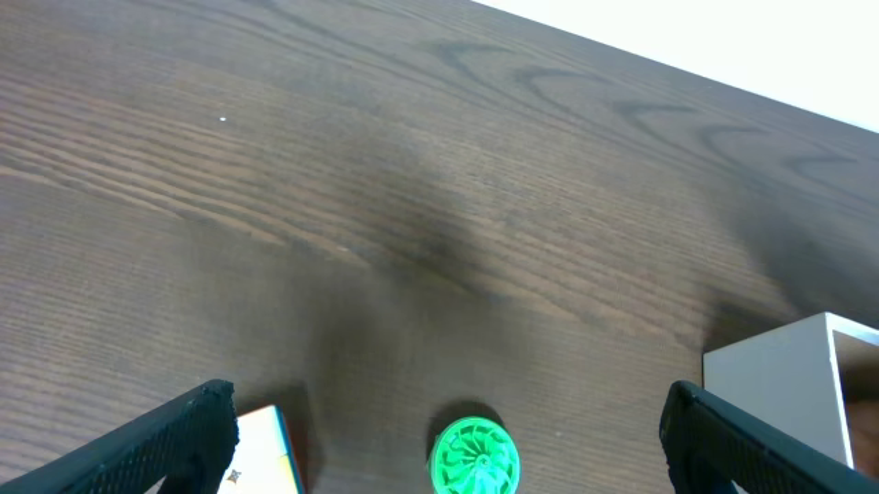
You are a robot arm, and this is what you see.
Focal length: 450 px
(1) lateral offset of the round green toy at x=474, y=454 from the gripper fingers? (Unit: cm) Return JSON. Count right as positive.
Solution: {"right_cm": 2}
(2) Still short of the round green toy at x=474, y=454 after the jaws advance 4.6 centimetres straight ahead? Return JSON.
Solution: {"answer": true}
